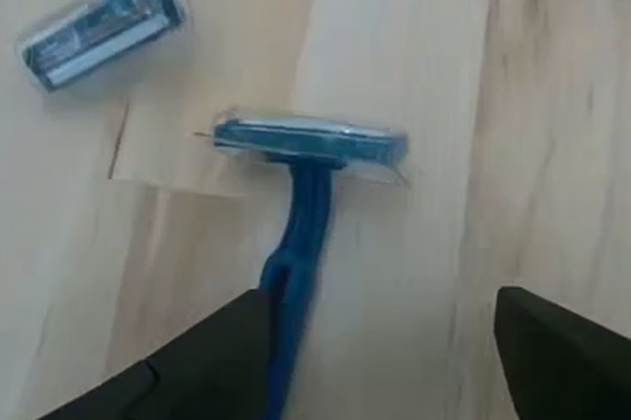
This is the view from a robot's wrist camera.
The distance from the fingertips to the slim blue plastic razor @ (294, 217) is 29 mm.
